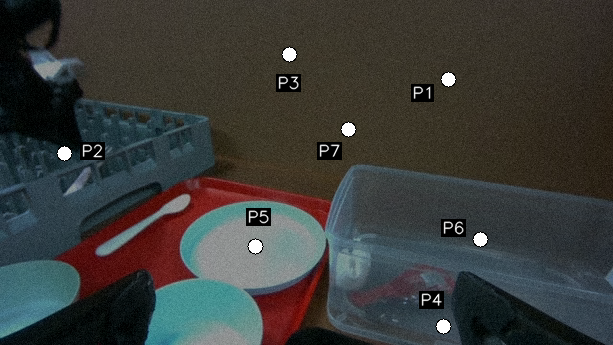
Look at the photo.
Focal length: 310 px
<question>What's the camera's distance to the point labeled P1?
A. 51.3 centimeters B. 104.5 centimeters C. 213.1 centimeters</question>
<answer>A. 51.3 centimeters</answer>
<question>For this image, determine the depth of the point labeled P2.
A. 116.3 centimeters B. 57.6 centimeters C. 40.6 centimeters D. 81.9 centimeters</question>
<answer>B. 57.6 centimeters</answer>
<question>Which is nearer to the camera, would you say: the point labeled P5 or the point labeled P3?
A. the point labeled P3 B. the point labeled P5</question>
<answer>B. the point labeled P5</answer>
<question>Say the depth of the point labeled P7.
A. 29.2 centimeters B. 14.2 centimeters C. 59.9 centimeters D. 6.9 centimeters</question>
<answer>C. 59.9 centimeters</answer>
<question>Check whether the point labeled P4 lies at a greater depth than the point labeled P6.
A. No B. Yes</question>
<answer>A. No</answer>
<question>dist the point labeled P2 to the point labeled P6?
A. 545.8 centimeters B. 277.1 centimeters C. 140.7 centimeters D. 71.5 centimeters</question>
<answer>D. 71.5 centimeters</answer>
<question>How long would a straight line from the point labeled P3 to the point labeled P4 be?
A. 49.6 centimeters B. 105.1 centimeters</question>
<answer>A. 49.6 centimeters</answer>
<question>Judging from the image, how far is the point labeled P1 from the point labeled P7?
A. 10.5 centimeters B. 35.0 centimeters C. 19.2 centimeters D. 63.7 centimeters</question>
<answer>C. 19.2 centimeters</answer>
